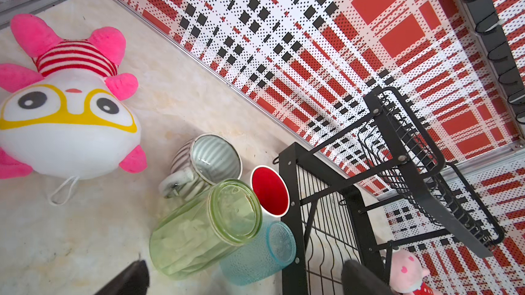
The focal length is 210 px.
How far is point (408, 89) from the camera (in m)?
0.570
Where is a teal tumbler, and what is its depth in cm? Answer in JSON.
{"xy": [267, 254], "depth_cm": 25.8}
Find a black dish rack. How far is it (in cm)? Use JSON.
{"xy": [328, 221], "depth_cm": 50.8}
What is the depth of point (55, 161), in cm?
19.2
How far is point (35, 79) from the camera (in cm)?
21.8
